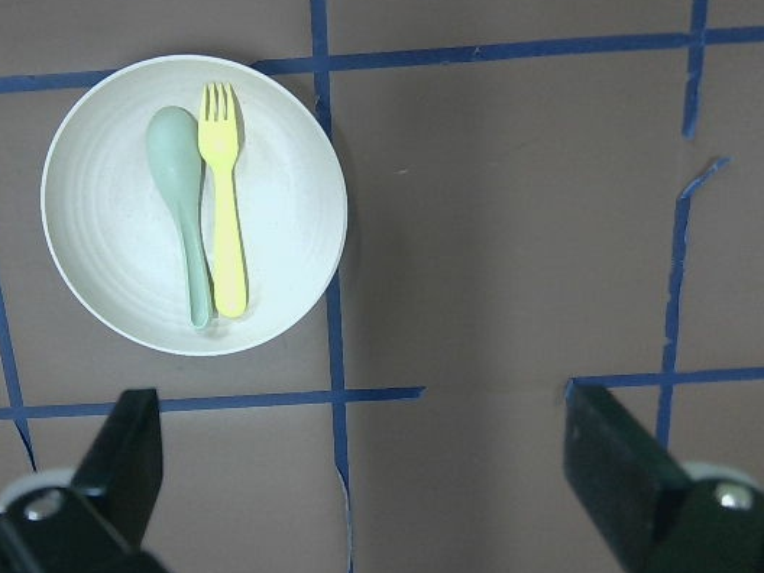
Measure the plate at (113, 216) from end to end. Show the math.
Actual span ≈ 19.7 cm
Endpoints: (41, 206), (347, 206)
Apparent span = 347 - 41 = 306 px
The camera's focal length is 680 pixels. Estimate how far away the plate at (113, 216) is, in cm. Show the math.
Distance from the camera = focal length × actual span / apparent span = 680 × 19.7 / 306 = 43.8 cm
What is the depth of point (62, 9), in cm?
42.8
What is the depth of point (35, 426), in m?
0.51
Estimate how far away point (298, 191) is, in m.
0.45
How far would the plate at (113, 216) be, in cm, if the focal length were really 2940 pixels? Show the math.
Distance from the camera = focal length × actual span / apparent span = 2940 × 19.7 / 306 = 189.3 cm
